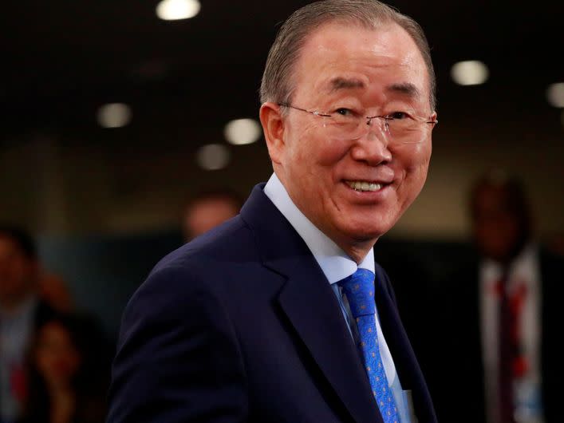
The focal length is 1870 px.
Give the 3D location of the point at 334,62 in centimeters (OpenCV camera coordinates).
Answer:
(7, -21, 260)

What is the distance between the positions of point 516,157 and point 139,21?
195 inches

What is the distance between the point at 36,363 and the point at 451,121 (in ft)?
18.2

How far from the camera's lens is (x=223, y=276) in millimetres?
2392

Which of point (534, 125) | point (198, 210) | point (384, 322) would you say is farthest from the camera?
point (534, 125)

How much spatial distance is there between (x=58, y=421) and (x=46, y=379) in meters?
0.35

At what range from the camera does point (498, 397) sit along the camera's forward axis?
713cm

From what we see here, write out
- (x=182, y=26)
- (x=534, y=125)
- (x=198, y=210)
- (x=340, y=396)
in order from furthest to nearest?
(x=534, y=125)
(x=182, y=26)
(x=198, y=210)
(x=340, y=396)

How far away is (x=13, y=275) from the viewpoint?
918 cm

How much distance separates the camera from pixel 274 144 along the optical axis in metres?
2.80

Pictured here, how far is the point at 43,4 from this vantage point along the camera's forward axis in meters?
8.37

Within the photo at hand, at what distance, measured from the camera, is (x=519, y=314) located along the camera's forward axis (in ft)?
23.8

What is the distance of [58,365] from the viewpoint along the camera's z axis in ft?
27.1

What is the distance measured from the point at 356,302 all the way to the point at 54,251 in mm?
10054

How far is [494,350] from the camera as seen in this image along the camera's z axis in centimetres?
729

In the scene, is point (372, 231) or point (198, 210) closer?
point (372, 231)

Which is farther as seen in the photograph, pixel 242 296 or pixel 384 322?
pixel 384 322

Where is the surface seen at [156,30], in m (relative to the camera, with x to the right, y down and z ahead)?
(-0.63, -0.91, 9.41)

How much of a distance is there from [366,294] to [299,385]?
371 mm

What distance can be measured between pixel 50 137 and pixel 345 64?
1115 cm

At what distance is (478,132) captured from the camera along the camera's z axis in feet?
43.6

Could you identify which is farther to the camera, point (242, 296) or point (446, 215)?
point (446, 215)

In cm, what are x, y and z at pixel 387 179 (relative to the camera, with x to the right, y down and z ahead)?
(15, -4, 265)
